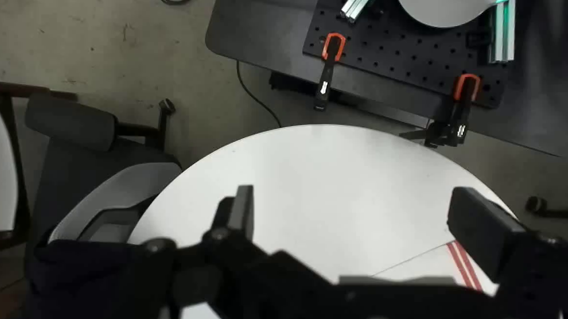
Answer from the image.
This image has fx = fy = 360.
> Measure how far the point @ (427,267) and the point at (418,9) are from each other.
47.0 cm.
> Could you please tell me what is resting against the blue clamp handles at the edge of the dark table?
The clamps at the edge of the dark table are actually orange and black, not blue, and they grip a black perforated board.
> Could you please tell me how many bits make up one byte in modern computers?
Eight bits.
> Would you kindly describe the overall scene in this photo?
The photo looks down on a workspace with a concrete-like floor, where a rounded white surface sits near a dark table. Clamps hold a black perforated board to the dark table, and a dark office-style chair is on the left. Blurry black parts of the gripper fill the bottom of the view.
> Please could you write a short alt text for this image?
Overhead view from a gripper camera of a round white surface beside a dark table with a clamped perforated board and a chair.
